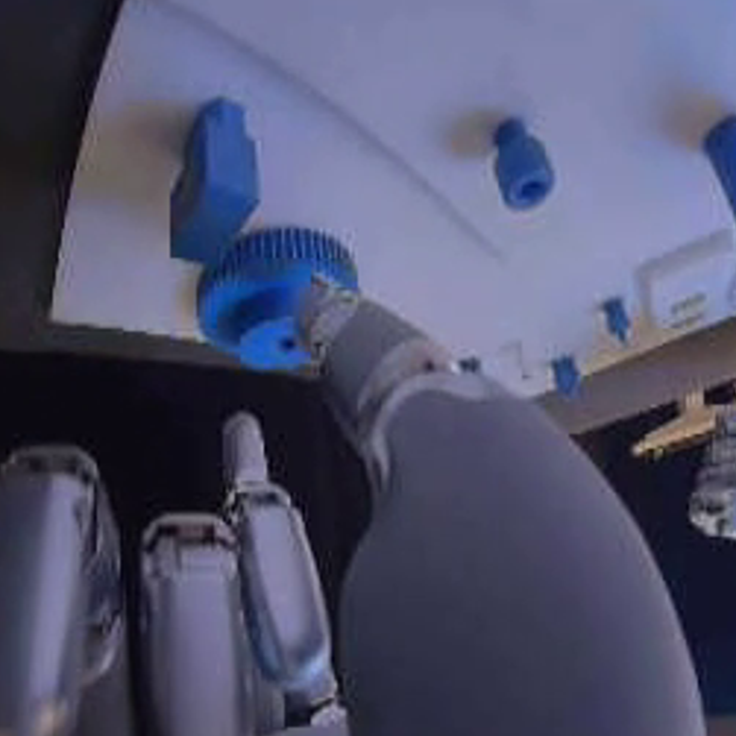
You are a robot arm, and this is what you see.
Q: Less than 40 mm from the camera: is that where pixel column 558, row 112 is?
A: Nope.
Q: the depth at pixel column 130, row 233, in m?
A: 0.10 m.
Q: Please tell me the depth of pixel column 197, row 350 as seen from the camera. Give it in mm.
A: 183 mm.
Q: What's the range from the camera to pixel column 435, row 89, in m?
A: 0.08 m.
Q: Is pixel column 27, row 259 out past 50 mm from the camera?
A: Yep.
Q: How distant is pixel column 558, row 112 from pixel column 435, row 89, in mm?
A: 33 mm.
